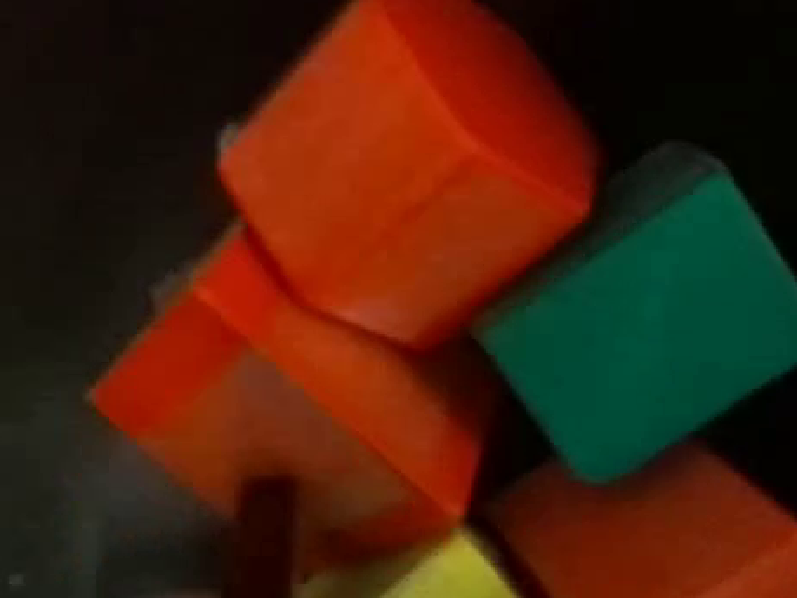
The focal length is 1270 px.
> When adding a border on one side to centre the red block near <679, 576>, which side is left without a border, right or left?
Left.
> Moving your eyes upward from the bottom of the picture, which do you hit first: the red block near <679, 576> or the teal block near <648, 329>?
The red block.
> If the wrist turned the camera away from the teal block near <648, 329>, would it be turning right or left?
Left.
